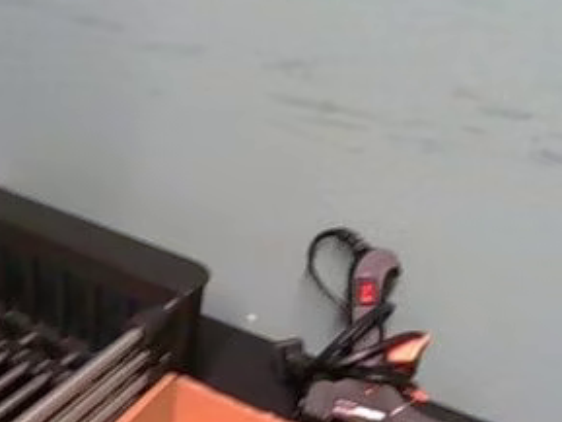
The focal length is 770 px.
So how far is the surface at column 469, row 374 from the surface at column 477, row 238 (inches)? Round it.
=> 3 inches
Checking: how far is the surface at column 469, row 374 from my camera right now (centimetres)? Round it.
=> 45 centimetres
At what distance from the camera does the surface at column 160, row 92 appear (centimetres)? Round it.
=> 48 centimetres
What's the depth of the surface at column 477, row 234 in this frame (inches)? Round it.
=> 16 inches
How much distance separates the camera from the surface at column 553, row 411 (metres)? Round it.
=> 0.44 metres
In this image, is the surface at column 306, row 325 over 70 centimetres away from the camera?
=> no
